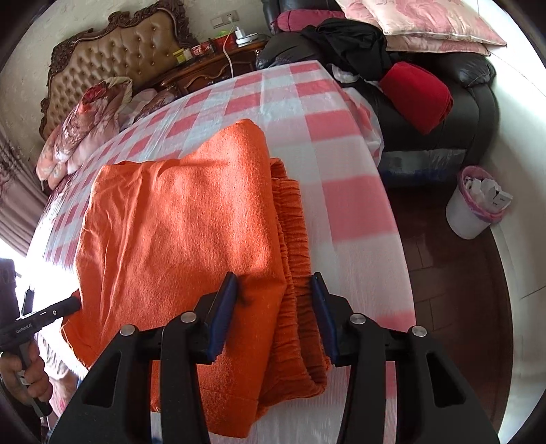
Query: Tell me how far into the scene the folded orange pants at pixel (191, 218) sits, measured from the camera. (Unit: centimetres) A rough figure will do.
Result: 15 centimetres
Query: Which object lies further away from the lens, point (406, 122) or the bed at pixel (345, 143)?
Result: point (406, 122)
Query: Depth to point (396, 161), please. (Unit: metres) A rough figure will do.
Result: 0.60 metres
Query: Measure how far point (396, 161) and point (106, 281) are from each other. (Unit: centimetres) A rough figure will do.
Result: 78 centimetres
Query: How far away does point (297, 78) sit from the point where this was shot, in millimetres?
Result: 295 millimetres
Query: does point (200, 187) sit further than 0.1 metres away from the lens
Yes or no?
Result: yes
